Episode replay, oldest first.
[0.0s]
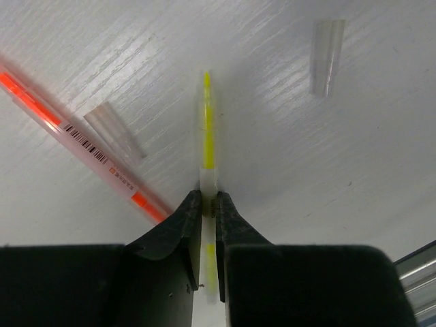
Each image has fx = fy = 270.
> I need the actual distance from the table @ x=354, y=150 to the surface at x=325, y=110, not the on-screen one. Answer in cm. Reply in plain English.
My estimate is 3.0 cm.
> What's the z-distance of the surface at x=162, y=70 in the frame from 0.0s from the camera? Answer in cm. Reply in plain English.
The surface at x=162, y=70 in the frame from 0.0s sits about 12.2 cm away.
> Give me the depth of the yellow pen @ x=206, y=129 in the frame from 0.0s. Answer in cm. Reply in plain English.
Roughly 13.5 cm.
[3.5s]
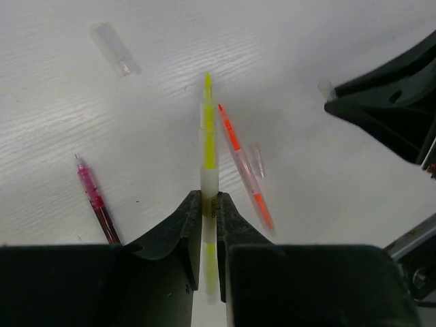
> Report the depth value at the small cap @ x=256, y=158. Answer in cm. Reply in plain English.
Around 26.4 cm.
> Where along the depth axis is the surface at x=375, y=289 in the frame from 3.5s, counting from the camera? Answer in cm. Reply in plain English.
The depth is 3.1 cm.
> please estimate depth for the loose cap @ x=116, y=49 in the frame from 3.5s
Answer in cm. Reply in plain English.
It's 21.3 cm away.
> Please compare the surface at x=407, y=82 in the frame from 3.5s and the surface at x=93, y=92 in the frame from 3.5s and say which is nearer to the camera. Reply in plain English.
It looks like the surface at x=407, y=82 in the frame from 3.5s is nearer.
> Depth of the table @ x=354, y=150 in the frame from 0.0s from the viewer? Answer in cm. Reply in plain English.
Its depth is about 14.5 cm.
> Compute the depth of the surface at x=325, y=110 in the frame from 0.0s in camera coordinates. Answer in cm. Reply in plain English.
It's about 13.5 cm away.
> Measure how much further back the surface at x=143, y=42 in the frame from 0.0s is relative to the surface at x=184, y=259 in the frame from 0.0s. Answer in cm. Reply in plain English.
3.1 cm farther.
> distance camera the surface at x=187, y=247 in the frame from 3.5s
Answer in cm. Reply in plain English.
It's about 7.5 cm away.
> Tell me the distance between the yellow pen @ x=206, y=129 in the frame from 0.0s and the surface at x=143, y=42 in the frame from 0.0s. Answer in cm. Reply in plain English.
Best guess: 4.8 cm.
